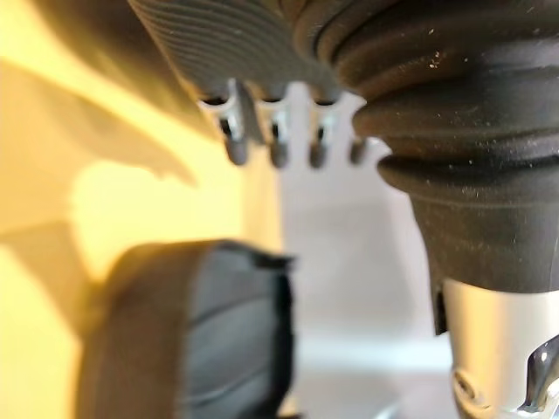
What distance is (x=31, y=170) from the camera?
3.33 inches

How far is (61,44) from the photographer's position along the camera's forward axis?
101 mm

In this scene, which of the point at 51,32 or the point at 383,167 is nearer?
the point at 383,167

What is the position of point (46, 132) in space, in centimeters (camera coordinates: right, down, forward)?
(-8.3, -2.9, 9.1)

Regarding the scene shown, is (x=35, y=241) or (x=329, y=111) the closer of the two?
(x=35, y=241)

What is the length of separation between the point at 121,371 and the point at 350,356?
2.362 ft

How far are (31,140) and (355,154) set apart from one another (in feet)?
0.45

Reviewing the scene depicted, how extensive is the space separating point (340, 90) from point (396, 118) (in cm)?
6.2

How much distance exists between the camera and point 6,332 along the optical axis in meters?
0.07

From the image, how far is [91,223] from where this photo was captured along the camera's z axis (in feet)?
0.35

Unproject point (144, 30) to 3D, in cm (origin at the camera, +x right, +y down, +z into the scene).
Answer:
(-8.3, -10.9, 15.5)

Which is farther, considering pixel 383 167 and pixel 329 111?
pixel 329 111

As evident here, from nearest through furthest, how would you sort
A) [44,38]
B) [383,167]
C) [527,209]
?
[527,209] → [383,167] → [44,38]

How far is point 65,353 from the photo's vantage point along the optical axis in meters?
0.09

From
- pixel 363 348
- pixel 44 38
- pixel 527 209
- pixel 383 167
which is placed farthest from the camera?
pixel 363 348

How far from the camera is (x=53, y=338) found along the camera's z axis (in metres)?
0.09

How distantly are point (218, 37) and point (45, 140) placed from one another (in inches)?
2.73

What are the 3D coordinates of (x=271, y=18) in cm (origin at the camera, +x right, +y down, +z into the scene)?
(-0.4, -5.2, 7.0)

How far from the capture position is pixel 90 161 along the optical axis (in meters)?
0.11

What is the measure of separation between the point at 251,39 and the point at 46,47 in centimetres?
7.9

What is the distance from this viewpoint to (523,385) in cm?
4.7

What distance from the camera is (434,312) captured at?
0.06 m
